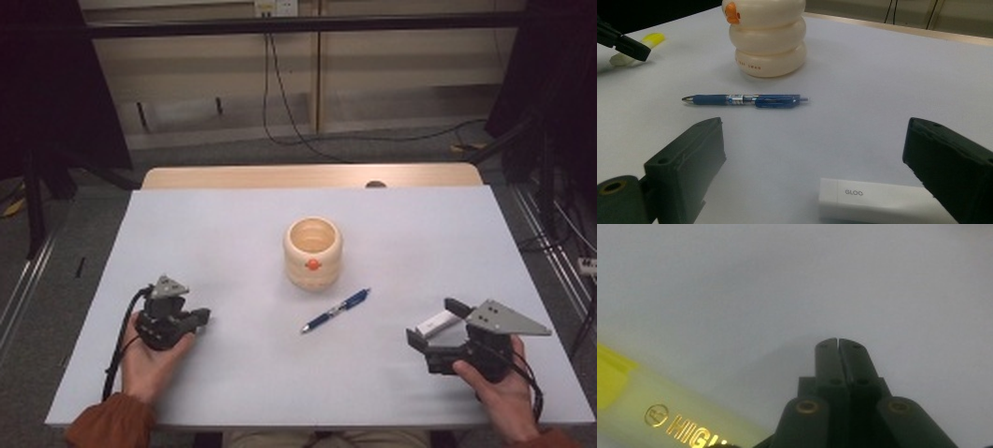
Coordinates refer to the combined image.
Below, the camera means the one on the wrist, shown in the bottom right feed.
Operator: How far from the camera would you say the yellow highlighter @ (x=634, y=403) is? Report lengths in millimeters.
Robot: Looks like 103 millimetres.
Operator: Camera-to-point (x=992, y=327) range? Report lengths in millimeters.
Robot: Depth: 132 millimetres.
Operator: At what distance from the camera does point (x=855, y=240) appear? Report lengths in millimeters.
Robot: Its depth is about 155 millimetres.
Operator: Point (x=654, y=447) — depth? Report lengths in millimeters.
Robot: Depth: 98 millimetres.
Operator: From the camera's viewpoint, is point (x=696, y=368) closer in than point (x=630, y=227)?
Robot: Yes.
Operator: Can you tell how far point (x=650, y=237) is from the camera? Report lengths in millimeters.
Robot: 147 millimetres from the camera.
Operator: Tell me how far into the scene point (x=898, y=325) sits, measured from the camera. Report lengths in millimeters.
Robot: 130 millimetres from the camera.
